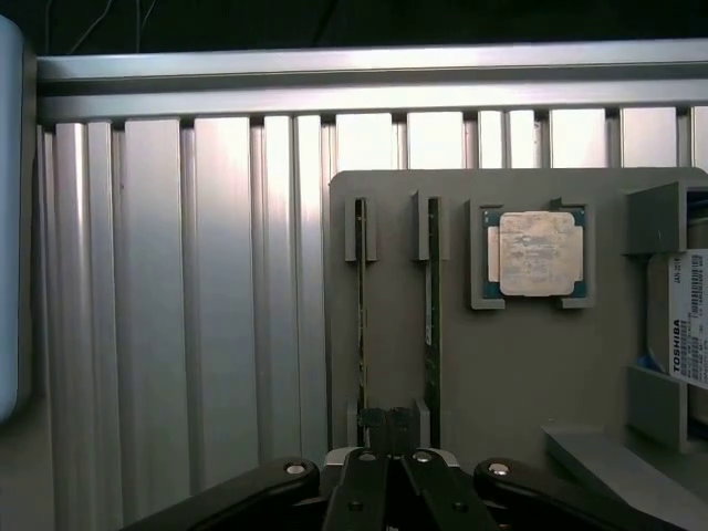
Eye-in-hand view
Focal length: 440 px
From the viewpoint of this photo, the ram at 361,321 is twenty-three centimetres away.
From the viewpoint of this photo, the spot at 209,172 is twenty-five centimetres away.
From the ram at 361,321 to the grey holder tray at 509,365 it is eight centimetres.
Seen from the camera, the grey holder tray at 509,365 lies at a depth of twenty-four centimetres.
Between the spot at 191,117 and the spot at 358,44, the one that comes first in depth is the spot at 191,117.
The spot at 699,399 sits nineteen centimetres from the camera.
